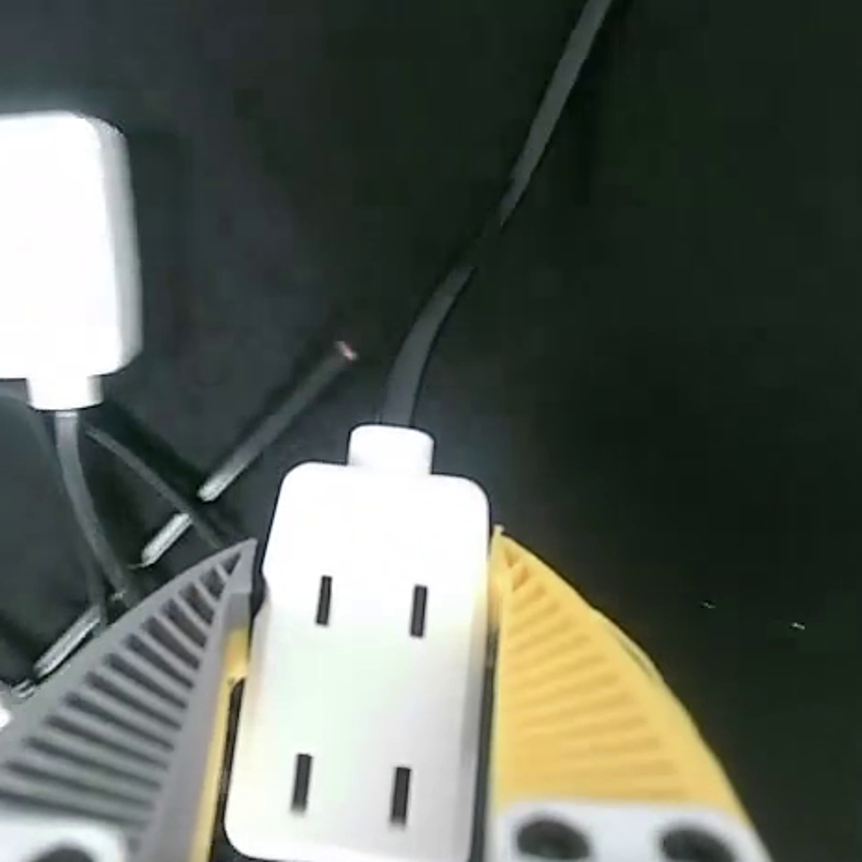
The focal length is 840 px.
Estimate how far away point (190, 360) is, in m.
0.18
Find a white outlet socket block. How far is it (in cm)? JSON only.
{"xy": [356, 705], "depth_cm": 11.4}
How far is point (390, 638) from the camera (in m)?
0.12
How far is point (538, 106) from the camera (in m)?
0.16
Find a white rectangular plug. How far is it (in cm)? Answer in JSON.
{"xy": [39, 243], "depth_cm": 15.2}
